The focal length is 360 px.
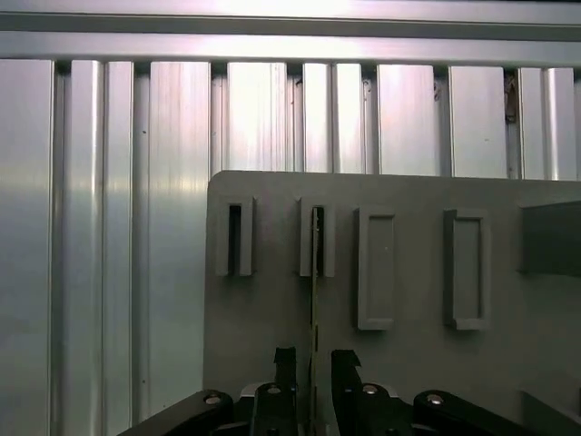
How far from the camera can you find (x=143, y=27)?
0.187 metres

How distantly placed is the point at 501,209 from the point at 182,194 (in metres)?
0.164

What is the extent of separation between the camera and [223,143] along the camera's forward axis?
18.8 cm

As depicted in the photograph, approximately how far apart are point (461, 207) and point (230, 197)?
11.6cm

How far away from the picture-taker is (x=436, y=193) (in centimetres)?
18.2

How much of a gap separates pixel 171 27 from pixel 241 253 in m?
0.127

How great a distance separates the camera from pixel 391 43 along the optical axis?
0.631ft

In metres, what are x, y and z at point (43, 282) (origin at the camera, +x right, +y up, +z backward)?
(-0.123, -0.029, -0.178)

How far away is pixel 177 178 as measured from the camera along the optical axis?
0.605 feet

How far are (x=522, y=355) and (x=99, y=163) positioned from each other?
0.238m

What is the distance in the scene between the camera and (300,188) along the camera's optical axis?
179mm

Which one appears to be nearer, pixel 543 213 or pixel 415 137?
pixel 543 213

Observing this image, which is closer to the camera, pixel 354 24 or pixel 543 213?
pixel 543 213

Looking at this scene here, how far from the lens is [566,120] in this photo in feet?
0.644

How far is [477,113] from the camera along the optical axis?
194mm

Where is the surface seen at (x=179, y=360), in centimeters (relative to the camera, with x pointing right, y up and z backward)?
(-5.5, -6.9, -18.0)

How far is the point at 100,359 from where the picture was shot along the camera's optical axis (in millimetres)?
179

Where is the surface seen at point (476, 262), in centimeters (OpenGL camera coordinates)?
(9.1, -1.9, -17.4)

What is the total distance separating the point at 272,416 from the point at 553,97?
0.218 meters

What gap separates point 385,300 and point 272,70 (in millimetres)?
130
